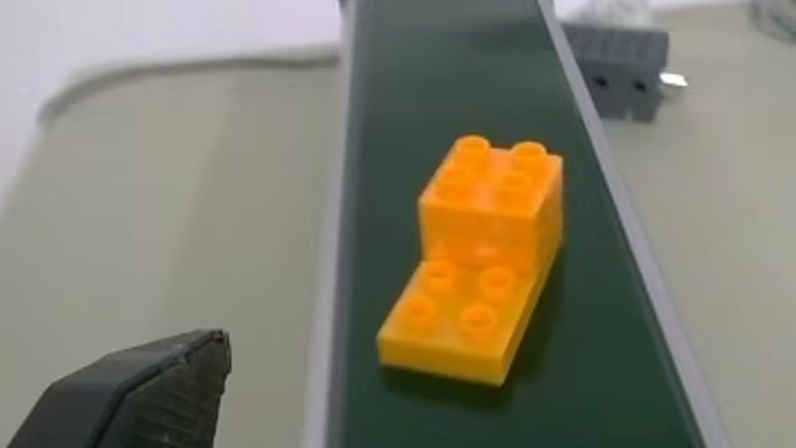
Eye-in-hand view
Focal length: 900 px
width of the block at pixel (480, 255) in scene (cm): 3.1
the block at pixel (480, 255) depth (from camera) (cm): 20.5
